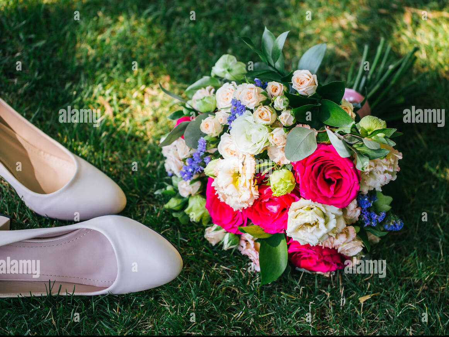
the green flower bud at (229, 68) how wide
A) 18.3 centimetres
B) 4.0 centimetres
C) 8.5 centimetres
B

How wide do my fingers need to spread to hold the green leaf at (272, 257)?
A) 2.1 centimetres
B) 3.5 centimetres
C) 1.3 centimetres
B

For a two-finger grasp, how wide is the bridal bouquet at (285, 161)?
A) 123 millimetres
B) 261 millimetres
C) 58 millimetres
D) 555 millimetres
B

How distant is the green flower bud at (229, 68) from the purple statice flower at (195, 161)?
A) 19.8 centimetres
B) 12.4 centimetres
B

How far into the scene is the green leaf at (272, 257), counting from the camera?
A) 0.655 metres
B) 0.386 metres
A

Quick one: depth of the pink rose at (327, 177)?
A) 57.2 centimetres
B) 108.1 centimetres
A

